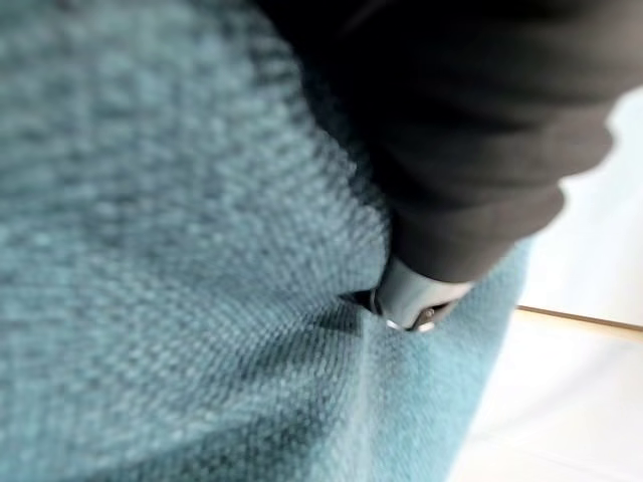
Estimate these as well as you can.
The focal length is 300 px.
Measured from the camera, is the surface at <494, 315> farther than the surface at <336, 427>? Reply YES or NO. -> YES
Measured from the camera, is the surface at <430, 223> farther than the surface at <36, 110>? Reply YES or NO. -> YES
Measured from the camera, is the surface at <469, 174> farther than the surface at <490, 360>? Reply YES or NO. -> NO
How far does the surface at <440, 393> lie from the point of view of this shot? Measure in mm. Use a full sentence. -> The distance between the lens and the surface at <440, 393> is 132 mm.
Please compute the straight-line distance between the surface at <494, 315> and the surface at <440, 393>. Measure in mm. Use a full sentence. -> Going straight from the surface at <494, 315> to the surface at <440, 393> covers 48 mm.
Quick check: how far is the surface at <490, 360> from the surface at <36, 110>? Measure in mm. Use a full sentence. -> The surface at <490, 360> and the surface at <36, 110> are 179 mm apart.
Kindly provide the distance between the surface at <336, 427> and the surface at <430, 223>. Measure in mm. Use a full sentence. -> The surface at <336, 427> and the surface at <430, 223> are 61 mm apart.
